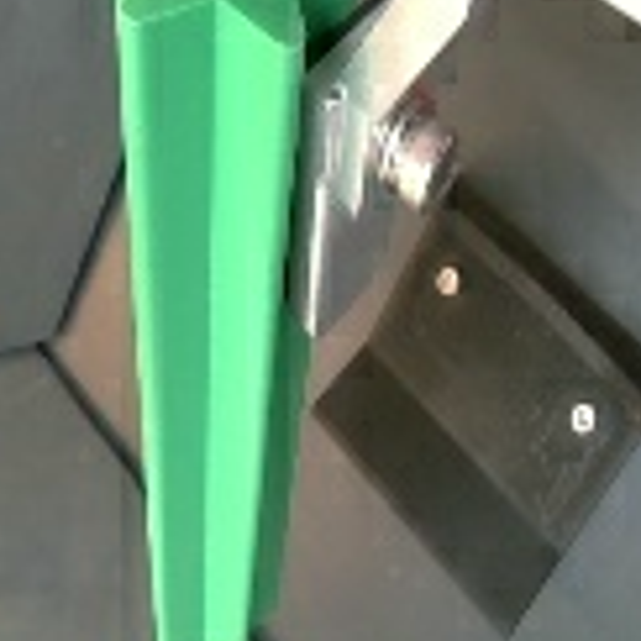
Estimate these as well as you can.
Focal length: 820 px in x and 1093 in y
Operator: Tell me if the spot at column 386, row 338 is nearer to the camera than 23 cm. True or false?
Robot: false
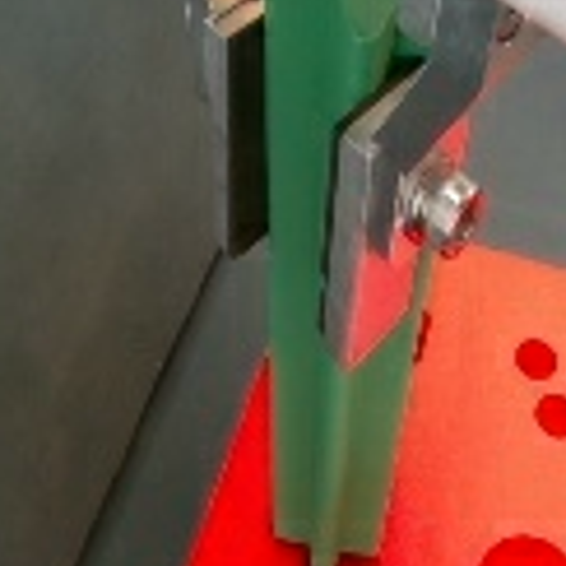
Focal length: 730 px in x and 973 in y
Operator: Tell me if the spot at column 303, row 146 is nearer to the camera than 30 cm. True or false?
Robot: true
